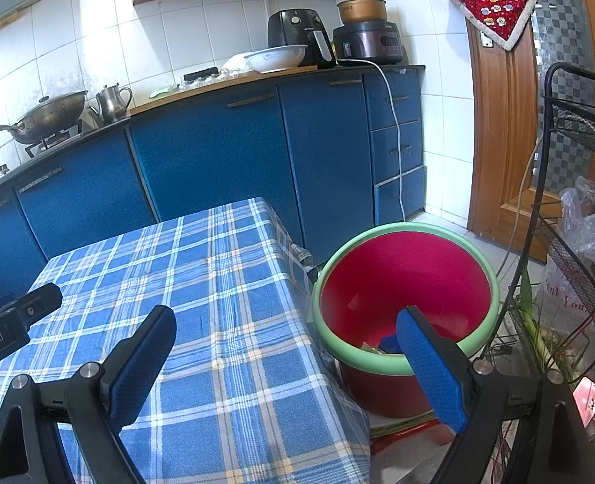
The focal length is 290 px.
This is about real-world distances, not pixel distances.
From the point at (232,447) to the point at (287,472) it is 4.8 cm.
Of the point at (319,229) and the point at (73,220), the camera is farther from the point at (319,229).
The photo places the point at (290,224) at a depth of 102.7 cm.
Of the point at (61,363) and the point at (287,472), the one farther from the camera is the point at (61,363).
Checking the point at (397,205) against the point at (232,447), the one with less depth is the point at (232,447).
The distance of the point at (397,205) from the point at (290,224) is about 60.4 cm.
